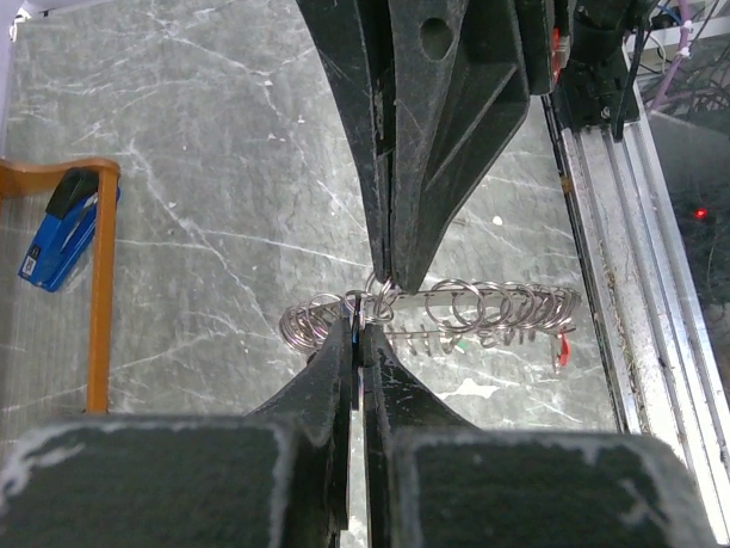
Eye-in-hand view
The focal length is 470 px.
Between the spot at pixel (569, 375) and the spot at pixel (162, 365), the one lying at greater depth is the spot at pixel (162, 365).
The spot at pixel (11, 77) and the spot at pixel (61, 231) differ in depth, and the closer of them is the spot at pixel (61, 231).
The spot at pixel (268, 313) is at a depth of 52 cm.
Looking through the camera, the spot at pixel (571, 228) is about 49 cm away.
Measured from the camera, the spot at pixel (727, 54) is 85 cm away.
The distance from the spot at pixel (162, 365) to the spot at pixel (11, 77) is 50 cm.
